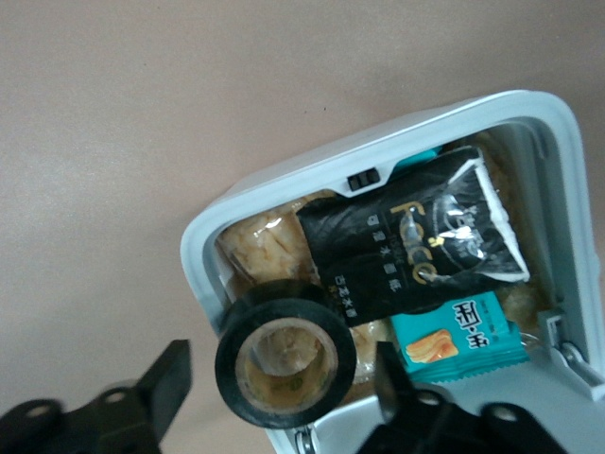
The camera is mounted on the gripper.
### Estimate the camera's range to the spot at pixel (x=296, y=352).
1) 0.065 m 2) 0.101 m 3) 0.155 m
3) 0.155 m

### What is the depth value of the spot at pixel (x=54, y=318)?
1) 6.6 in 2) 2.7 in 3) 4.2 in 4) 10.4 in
4) 10.4 in

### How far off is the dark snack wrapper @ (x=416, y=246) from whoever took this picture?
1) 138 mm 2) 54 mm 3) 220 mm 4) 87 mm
1) 138 mm

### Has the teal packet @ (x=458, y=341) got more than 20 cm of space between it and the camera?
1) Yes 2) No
2) No

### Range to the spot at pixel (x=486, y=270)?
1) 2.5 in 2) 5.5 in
2) 5.5 in

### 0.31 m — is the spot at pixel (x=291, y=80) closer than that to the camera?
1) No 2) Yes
2) Yes

